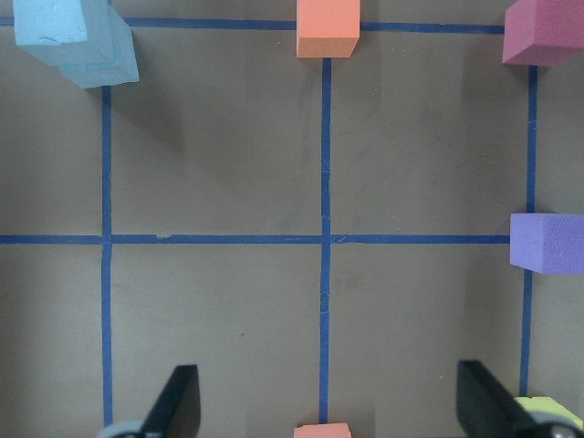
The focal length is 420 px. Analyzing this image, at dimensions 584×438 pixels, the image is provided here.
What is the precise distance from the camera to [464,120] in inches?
18.93

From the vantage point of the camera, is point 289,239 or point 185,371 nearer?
point 185,371

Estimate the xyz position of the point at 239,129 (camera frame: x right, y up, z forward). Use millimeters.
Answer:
(-65, 97, 470)

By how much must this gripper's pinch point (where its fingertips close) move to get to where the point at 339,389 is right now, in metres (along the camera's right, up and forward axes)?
(0.038, -0.141, 0.329)

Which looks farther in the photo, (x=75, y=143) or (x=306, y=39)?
(x=75, y=143)

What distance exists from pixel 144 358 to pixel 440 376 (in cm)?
34.2

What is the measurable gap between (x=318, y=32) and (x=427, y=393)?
418mm

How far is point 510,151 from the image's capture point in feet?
1.590

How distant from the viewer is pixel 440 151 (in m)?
0.481

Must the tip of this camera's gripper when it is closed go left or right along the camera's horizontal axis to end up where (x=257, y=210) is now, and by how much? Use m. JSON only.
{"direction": "left", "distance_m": 0.056}

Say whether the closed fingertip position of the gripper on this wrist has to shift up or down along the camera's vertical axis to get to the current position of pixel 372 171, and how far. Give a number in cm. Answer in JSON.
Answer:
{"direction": "up", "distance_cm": 11.1}

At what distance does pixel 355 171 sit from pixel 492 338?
0.255 metres

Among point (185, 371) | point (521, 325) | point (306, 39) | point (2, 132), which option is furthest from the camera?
point (521, 325)

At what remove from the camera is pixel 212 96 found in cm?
46.8

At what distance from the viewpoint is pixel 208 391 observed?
48.2 cm

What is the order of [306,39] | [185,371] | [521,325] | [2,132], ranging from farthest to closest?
1. [521,325]
2. [2,132]
3. [306,39]
4. [185,371]

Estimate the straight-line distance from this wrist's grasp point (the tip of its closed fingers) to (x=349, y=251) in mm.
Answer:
326

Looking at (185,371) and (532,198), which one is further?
(532,198)

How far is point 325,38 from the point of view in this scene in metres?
0.418

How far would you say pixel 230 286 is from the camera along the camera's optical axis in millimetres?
478

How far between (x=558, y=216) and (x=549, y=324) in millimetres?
148

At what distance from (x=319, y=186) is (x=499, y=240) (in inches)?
8.60

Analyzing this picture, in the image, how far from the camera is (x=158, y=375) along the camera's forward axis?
47.9 cm

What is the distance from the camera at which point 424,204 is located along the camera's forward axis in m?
0.483

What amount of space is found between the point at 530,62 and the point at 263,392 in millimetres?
482

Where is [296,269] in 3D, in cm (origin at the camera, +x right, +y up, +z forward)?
(-0.2, -6.1, 48.0)

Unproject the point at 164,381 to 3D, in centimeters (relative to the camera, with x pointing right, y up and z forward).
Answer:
(-15.1, -18.9, 48.0)
